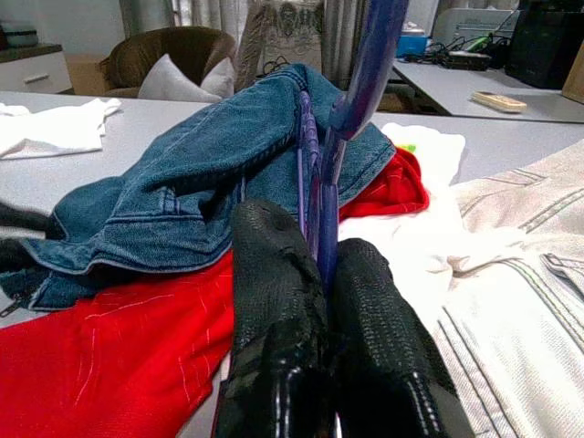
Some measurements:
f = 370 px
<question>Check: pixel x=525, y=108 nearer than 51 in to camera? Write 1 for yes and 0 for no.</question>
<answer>1</answer>
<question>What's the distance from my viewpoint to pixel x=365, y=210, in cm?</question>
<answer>28.2 cm</answer>
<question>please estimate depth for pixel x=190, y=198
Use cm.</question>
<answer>22.8 cm</answer>
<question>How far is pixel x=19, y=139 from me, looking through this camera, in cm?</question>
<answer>49.0 cm</answer>
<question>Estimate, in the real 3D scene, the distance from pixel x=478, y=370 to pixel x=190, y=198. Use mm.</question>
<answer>176 mm</answer>
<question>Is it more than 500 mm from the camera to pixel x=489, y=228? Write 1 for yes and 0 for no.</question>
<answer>0</answer>
